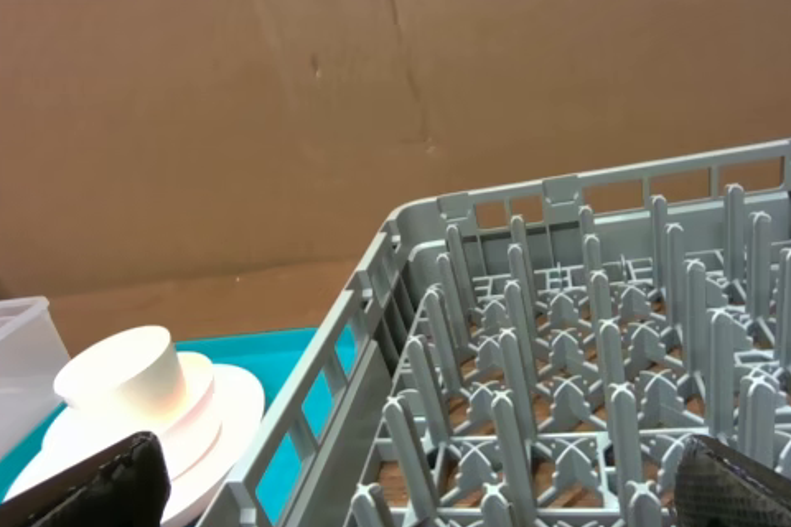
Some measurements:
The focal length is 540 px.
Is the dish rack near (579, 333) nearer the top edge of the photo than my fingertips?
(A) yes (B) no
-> (A)
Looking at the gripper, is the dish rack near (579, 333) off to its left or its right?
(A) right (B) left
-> (A)
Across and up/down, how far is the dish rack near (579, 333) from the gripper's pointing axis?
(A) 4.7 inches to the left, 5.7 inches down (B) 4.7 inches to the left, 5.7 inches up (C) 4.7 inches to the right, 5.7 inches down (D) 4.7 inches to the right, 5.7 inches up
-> (C)
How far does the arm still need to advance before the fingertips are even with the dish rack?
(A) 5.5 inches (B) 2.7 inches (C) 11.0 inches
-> (C)
